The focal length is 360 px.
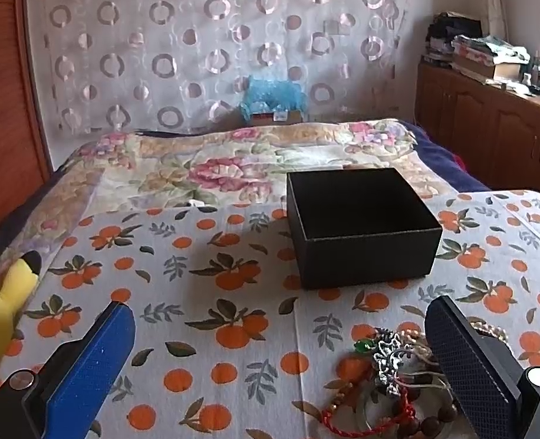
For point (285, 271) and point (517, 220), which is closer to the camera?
point (285, 271)

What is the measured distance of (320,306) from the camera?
30.5 centimetres

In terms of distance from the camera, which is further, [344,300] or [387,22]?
[387,22]

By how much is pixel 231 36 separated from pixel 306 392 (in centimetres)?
206.7

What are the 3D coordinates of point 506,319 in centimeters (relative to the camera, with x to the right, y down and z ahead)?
(21.3, 9.4, 27.0)

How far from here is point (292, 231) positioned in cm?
37.9

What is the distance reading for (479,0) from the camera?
1.708m

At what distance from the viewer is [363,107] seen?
2191 millimetres

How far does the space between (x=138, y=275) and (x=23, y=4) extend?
3.950 ft

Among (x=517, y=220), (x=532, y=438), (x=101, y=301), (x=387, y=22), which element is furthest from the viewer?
(x=387, y=22)

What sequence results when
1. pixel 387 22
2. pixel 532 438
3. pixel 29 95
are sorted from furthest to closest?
pixel 387 22, pixel 29 95, pixel 532 438

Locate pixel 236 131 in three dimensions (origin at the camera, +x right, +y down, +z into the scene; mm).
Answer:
(-142, -363, 1476)

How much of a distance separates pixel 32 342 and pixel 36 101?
118.5 centimetres

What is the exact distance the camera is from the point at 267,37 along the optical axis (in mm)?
1953

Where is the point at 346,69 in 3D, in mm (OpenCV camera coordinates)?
(472, -916, 2063)

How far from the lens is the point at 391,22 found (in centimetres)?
192.2

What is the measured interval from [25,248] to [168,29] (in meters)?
1.595

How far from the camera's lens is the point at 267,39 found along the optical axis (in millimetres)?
1963

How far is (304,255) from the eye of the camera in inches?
11.96

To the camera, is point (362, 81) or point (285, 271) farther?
point (362, 81)

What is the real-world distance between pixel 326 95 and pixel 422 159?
3.424ft

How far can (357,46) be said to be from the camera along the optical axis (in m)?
1.994

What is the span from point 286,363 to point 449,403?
12.3cm
